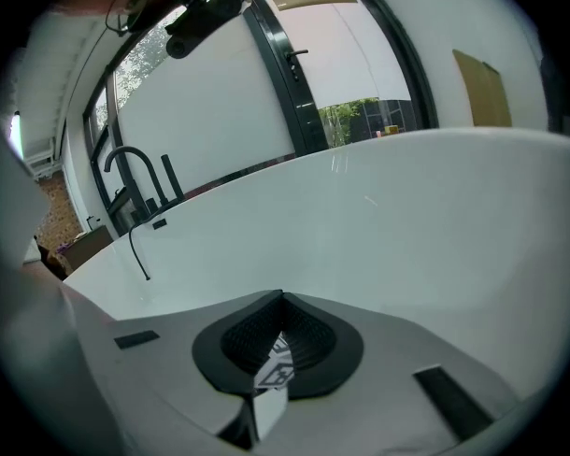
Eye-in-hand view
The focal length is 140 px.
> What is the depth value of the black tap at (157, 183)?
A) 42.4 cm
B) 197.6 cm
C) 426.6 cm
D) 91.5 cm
A) 42.4 cm
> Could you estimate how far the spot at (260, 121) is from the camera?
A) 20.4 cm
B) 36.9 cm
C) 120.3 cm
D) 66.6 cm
D) 66.6 cm
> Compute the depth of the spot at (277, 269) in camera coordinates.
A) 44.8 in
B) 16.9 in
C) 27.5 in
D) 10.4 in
B) 16.9 in
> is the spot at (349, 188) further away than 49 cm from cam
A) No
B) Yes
A) No
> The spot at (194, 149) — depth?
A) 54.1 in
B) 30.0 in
B) 30.0 in
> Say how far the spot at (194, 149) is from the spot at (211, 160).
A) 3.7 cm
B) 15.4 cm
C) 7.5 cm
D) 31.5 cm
B) 15.4 cm
